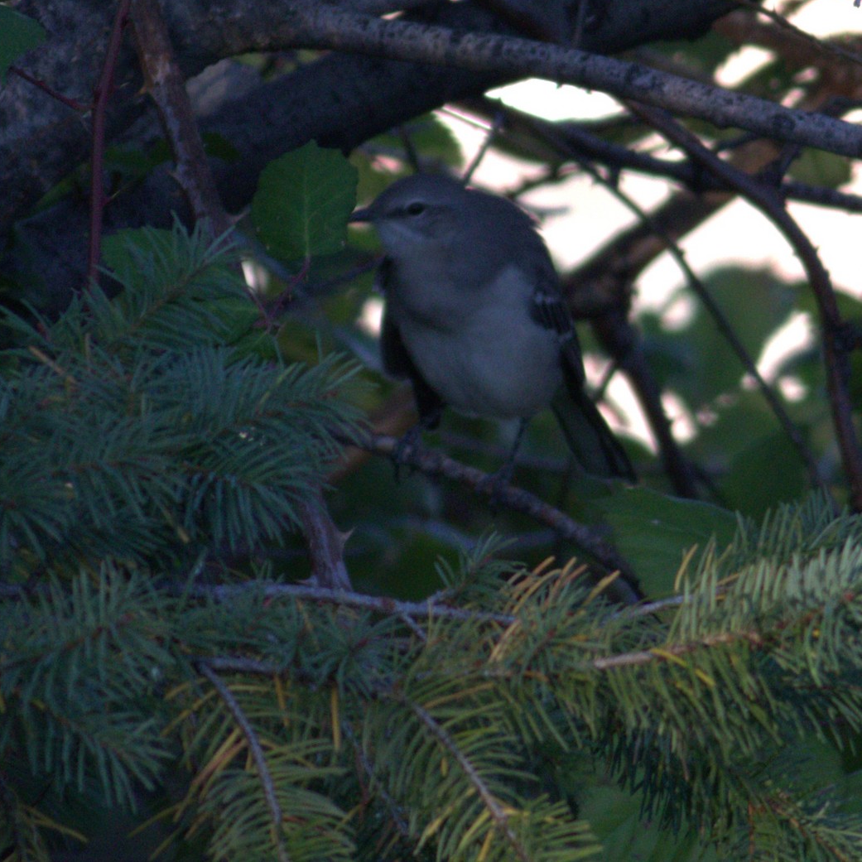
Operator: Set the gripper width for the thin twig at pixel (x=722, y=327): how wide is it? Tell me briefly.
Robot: I'd put it at 0.5 cm.
